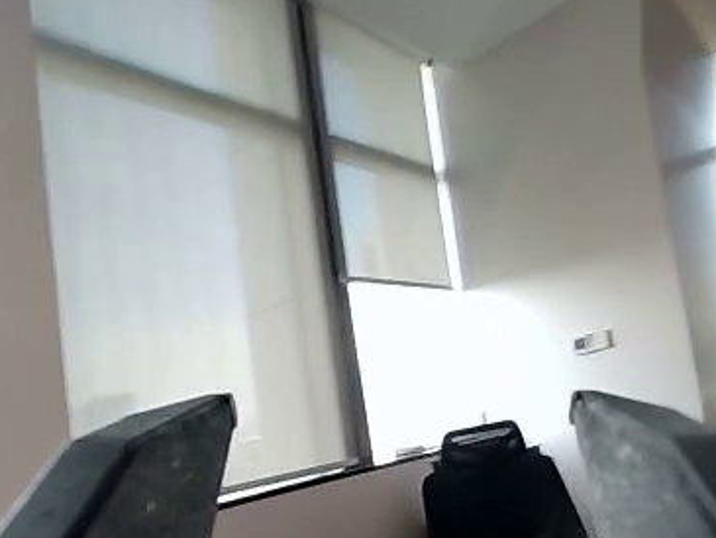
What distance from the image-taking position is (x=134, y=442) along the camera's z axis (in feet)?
0.25

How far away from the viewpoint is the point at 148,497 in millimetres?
74

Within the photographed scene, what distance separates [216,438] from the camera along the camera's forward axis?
94 mm

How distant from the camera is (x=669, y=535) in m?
0.06

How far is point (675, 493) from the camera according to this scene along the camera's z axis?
0.210ft

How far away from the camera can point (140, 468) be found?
0.07 m

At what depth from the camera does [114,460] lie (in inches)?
2.84

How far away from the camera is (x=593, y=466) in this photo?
87mm
